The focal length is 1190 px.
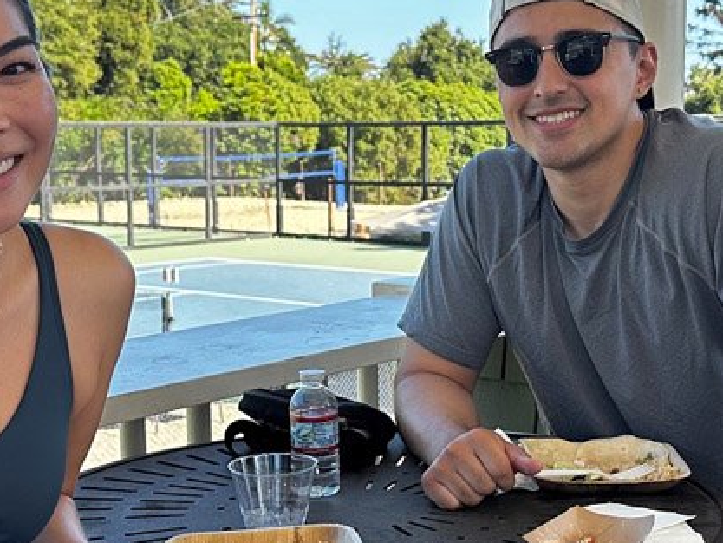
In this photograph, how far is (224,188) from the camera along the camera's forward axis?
21210 mm

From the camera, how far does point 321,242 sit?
21587 mm

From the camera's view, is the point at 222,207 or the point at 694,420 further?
the point at 222,207

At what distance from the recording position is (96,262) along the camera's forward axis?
1.42 m

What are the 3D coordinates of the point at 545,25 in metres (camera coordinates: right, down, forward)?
(0.27, -0.36, 1.78)

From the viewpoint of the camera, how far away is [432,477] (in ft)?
5.16

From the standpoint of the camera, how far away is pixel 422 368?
6.40ft

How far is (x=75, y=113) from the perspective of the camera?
83.5 ft

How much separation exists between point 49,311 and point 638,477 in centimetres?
78

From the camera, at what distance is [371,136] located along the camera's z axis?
18140 millimetres

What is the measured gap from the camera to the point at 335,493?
1.61 metres

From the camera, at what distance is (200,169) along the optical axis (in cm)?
2083

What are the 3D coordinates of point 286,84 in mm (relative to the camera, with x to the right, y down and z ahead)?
(-1929, -4832, 30645)

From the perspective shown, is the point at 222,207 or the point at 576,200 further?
the point at 222,207

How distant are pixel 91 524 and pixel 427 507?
431mm

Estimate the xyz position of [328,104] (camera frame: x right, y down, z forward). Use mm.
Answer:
(-827, -4136, 29591)

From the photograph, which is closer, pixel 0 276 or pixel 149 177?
pixel 0 276

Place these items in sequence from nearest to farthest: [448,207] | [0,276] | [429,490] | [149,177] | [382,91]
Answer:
1. [0,276]
2. [429,490]
3. [448,207]
4. [149,177]
5. [382,91]

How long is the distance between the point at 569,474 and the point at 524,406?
80 centimetres

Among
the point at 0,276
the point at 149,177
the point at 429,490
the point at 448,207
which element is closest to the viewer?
the point at 0,276

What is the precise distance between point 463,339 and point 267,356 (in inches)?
15.1

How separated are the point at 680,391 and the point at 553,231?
300 millimetres

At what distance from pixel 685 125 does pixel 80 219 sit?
62.6 feet
